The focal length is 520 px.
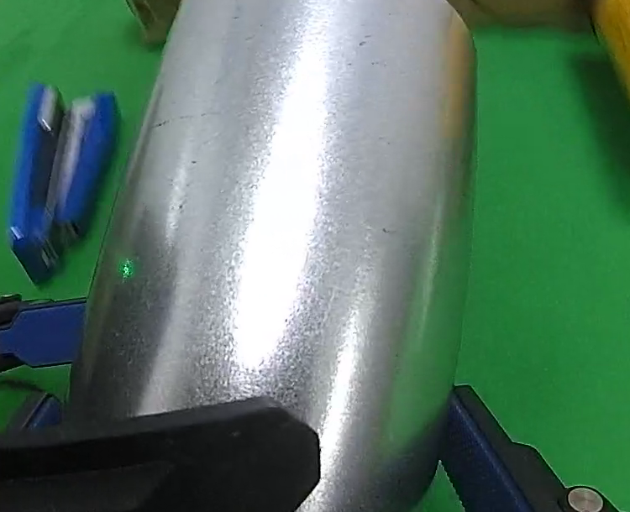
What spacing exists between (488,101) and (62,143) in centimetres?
26.6

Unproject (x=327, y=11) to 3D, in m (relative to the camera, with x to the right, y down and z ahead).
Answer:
(0.004, -0.054, 0.107)

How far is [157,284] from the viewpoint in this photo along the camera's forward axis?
9.0cm

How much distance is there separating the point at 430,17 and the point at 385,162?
47 mm

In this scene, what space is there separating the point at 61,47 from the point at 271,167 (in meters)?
0.508

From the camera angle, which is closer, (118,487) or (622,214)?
(118,487)

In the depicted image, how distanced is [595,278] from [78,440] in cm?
20.8

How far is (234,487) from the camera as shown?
2.64 inches

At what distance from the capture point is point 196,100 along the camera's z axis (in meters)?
0.103

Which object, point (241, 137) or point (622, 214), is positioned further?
point (622, 214)

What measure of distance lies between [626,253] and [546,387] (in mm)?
72

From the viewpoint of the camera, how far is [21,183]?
282 mm

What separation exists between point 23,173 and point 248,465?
290 millimetres

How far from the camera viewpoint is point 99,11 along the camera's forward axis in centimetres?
49.9

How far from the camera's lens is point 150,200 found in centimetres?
9.8

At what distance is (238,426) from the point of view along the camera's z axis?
6.7cm

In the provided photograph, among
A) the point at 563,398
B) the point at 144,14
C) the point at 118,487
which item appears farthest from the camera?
the point at 144,14

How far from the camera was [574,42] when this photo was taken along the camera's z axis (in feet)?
0.900

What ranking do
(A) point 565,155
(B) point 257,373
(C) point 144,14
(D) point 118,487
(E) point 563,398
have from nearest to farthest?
(D) point 118,487, (B) point 257,373, (E) point 563,398, (A) point 565,155, (C) point 144,14

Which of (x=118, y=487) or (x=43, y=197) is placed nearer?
(x=118, y=487)

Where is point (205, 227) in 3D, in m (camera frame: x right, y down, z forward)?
(-0.020, -0.005, 0.091)

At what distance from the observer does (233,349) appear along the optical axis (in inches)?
3.31

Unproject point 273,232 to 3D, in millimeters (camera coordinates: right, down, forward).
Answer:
(-7, -4, 91)
